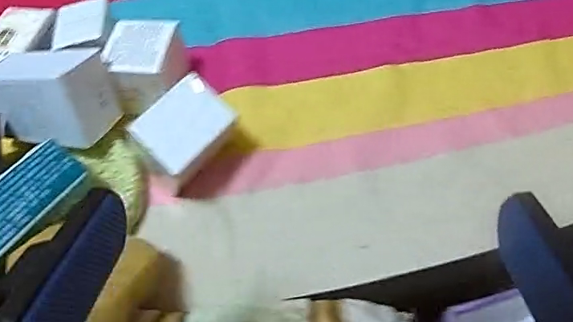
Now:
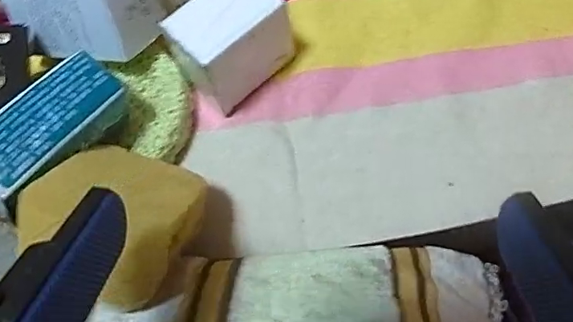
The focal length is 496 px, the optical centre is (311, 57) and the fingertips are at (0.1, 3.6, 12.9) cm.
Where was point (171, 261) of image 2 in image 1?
[130, 313]
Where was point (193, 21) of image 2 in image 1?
[146, 119]
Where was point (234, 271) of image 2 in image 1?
[182, 319]
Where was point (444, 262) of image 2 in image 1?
[357, 310]
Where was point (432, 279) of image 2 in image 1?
out of view
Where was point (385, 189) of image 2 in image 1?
[307, 252]
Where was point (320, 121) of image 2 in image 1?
[252, 197]
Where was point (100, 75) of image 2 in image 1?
[67, 160]
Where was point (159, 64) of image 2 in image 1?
[115, 149]
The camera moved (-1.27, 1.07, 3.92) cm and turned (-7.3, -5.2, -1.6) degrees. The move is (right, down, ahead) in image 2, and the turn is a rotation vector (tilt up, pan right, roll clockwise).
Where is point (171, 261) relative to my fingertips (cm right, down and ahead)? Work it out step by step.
In image 1: (130, 313)
Lens distortion: too large to triangulate
Depth ~ 14.2 cm
Right of the camera ~ -4.4 cm
Down from the camera ~ 6.4 cm
Offset = (right, down, depth) - fingertips = (-4.4, 6.4, 14.2) - (0.1, 3.6, 12.9) = (-4.5, 2.8, 1.3) cm
Would the fingertips close on that exact spot? no
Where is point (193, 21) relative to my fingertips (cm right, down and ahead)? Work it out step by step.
In image 1: (146, 119)
Lens distortion: too large to triangulate
Depth ~ 19.8 cm
Right of the camera = (x - centre x) * depth / focal length = (193 - 311) * 19.8 / 496 = -4.7 cm
Down from the camera = (y - centre y) * depth / focal length = (21 - 57) * 19.8 / 496 = -1.4 cm
Offset = (right, down, depth) - fingertips = (-4.7, -1.4, 19.8) - (0.1, 3.6, 12.9) = (-4.8, -5.0, 6.9) cm
Would the fingertips close on that exact spot? no
